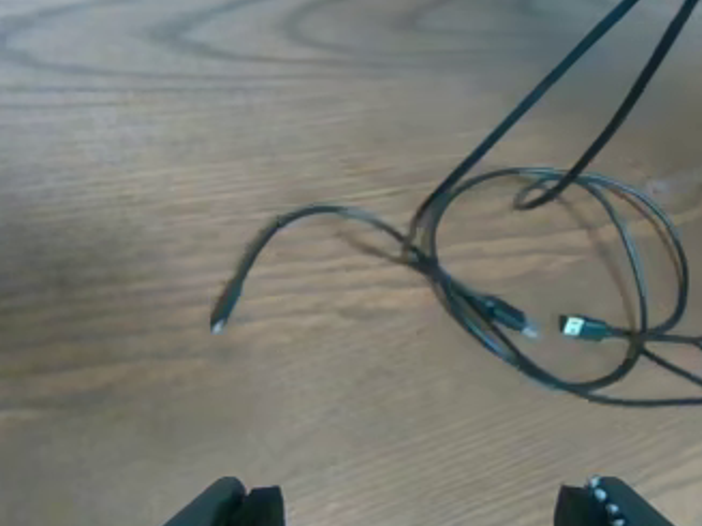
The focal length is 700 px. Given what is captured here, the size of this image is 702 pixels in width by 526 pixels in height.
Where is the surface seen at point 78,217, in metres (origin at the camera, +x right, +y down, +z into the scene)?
(-0.158, -0.026, 0.426)

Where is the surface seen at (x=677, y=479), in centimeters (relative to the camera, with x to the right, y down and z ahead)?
(21.6, 14.4, 44.0)

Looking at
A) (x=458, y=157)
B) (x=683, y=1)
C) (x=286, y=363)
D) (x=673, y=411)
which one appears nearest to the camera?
(x=286, y=363)

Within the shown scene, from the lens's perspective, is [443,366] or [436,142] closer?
[443,366]

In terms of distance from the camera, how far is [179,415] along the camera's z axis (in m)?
0.38

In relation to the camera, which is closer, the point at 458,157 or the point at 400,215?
the point at 400,215

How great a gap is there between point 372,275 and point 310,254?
1.68 inches

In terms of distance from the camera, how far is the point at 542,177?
21.39 inches

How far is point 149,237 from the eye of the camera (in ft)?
1.42

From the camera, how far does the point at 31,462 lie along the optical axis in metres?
0.35

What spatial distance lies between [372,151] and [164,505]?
276 millimetres

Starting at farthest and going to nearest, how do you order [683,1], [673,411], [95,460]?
[683,1]
[673,411]
[95,460]

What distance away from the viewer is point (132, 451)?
1.211ft

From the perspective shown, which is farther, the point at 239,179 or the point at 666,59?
the point at 666,59

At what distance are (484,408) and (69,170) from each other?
0.29 metres

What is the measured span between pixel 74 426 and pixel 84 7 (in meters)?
0.30

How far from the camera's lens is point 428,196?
1.649 feet

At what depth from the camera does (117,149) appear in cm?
45.7

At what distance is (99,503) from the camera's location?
13.92 inches

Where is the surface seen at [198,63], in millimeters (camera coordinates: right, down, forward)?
(-106, -141, 508)

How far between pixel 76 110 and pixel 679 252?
45.5 cm

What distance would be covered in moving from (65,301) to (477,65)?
0.38m

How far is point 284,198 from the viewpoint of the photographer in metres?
0.47
